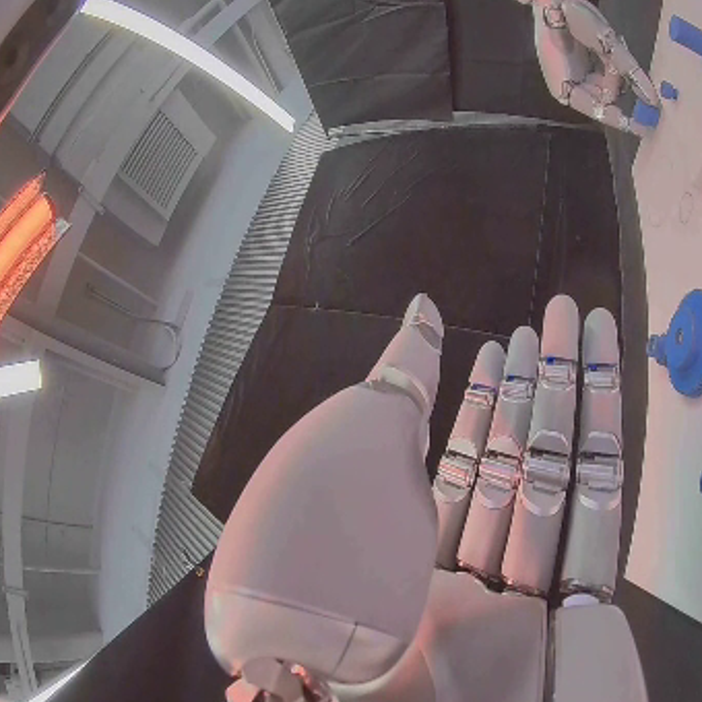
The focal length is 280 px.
<question>Estimate the distance from the camera to the spot at [447, 232]. Measure in centimeters.</question>
<answer>Around 89.2 cm.</answer>
<question>Which is farther from the spot the photo was taken from, the spot at [205, 513] or the spot at [556, 199]?</question>
<answer>The spot at [205, 513].</answer>
<question>How far away does the spot at [279, 331] sit from the point where this was shot in centimeters?</question>
<answer>Around 116.4 cm.</answer>
<question>From where this photo was taken, how far away is the spot at [273, 209] in centimeters?</question>
<answer>Around 156.4 cm.</answer>
<question>How far is the spot at [242, 195] from me, looking through this camera in centimeters?</question>
<answer>Around 177.4 cm.</answer>
